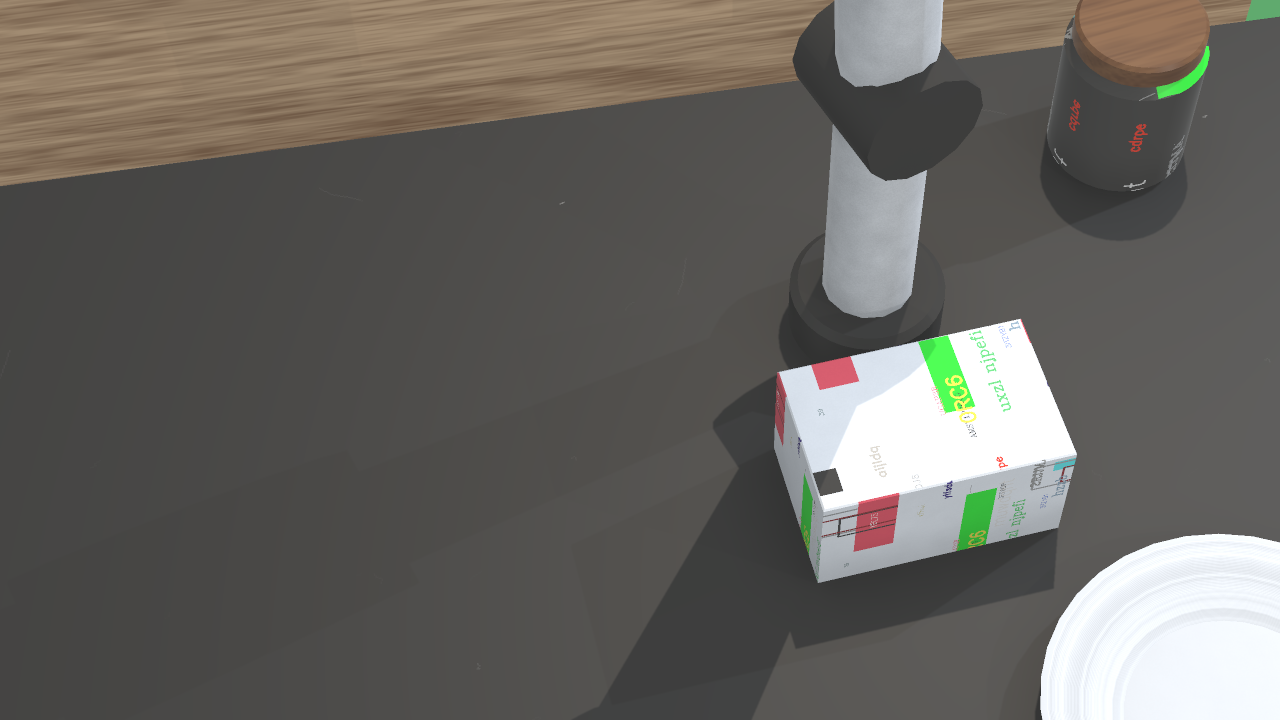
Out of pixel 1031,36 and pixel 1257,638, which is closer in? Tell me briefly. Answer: That's pixel 1257,638.
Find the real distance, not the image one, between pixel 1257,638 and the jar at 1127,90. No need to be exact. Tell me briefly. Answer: I'd say 29 cm.
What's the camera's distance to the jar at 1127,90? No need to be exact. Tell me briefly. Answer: About 115 cm from the camera.
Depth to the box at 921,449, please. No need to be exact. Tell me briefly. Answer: It's about 105 cm away.
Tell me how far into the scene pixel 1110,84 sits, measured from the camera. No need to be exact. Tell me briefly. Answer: It's roughly 115 cm from the lens.
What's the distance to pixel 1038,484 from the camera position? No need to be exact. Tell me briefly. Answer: The camera is 106 cm from pixel 1038,484.
